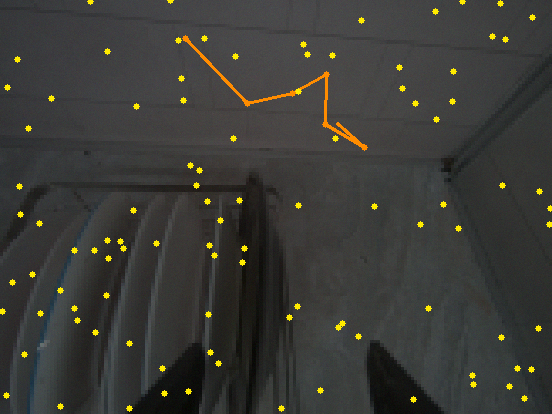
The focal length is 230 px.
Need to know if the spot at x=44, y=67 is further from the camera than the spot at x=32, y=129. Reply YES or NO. NO
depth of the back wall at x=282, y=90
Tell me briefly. Depth: 16.4 inches.
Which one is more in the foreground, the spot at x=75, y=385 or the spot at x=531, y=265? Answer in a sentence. The spot at x=75, y=385 is nearer the lens.
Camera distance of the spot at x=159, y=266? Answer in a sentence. It's about 5.8 inches away.
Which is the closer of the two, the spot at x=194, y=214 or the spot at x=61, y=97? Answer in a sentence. It's the spot at x=194, y=214.
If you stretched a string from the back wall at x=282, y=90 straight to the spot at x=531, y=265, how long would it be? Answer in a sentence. I'd say 19.8 inches.
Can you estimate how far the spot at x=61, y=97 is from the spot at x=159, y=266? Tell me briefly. About 18.2 inches apart.
